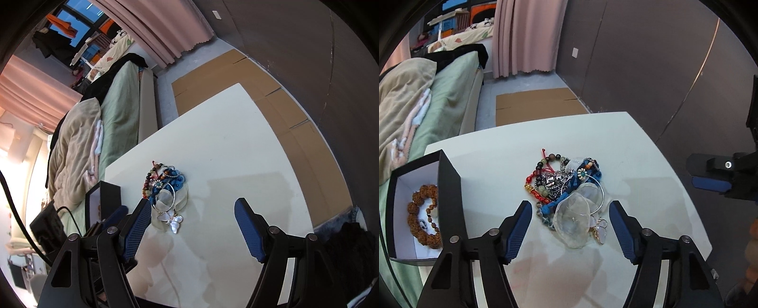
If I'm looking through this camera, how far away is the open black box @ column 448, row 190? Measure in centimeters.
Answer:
11.0 centimeters
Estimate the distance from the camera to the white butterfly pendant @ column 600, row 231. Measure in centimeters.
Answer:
15.6 centimeters
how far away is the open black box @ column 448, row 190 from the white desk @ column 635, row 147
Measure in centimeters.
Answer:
28.8 centimeters
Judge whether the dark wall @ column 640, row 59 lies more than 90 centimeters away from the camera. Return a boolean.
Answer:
false
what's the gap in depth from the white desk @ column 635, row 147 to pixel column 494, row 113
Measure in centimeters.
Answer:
66.2 centimeters
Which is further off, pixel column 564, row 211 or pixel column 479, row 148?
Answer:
pixel column 479, row 148
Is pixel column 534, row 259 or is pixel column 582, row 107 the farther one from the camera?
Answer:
pixel column 582, row 107
